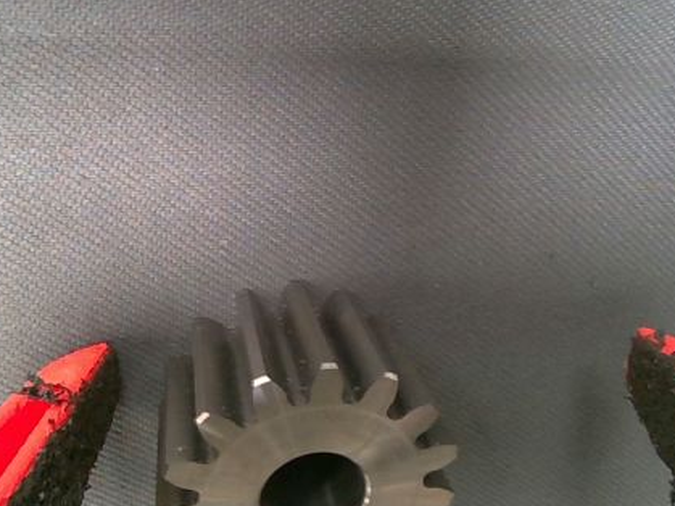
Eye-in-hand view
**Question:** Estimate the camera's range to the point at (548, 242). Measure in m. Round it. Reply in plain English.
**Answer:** The camera sees the point at (548, 242) at a depth of 0.11 metres.

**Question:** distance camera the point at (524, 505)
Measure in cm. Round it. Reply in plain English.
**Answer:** Seen from the camera, the point at (524, 505) lies at a depth of 13 centimetres.

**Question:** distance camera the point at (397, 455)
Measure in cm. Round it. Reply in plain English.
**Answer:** Seen from the camera, the point at (397, 455) lies at a depth of 9 centimetres.

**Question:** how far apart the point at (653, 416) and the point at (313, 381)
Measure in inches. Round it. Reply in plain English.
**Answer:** The straight-line distance between the point at (653, 416) and the point at (313, 381) is 2 inches.

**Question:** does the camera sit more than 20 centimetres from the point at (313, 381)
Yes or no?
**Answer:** no

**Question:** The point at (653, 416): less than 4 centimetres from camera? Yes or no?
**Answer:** no

